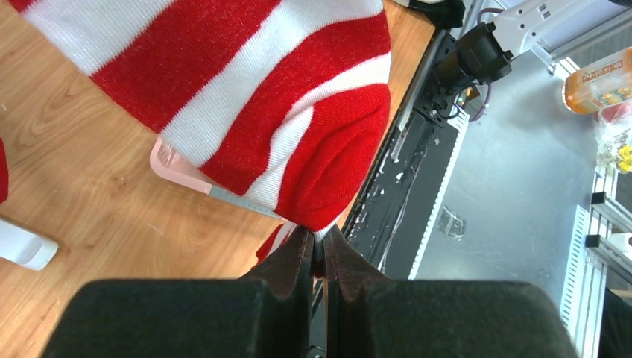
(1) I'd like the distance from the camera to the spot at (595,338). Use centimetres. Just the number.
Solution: 64.2
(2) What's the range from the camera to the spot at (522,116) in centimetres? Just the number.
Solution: 68.5
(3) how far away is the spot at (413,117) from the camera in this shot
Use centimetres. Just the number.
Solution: 56.4
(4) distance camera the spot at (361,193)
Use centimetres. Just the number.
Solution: 49.4
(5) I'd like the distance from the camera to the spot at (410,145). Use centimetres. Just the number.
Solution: 54.9
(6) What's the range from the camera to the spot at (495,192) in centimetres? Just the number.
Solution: 60.8
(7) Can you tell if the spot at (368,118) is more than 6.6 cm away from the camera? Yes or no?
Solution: yes
